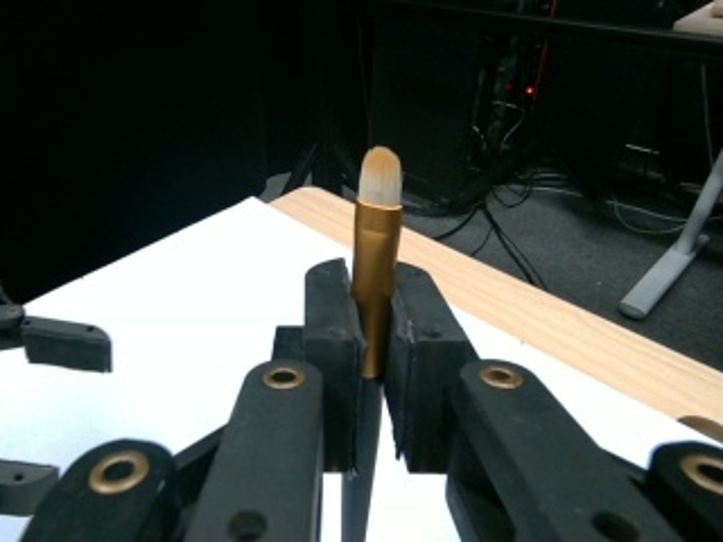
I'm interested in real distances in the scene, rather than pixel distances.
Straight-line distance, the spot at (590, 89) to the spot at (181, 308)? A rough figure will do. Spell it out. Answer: One hundred seventy centimetres.
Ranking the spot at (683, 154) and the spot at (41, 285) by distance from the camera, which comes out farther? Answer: The spot at (683, 154).
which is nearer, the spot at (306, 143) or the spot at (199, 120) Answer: The spot at (199, 120).
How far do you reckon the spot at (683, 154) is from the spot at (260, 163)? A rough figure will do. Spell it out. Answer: One hundred forty-eight centimetres.
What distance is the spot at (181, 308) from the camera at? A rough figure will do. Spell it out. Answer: Forty-nine centimetres.
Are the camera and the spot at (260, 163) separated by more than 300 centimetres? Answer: No.
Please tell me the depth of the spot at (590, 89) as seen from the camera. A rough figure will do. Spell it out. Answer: One hundred seventy-three centimetres.
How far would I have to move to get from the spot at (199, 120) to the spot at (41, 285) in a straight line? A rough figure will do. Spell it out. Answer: Sixty-one centimetres.
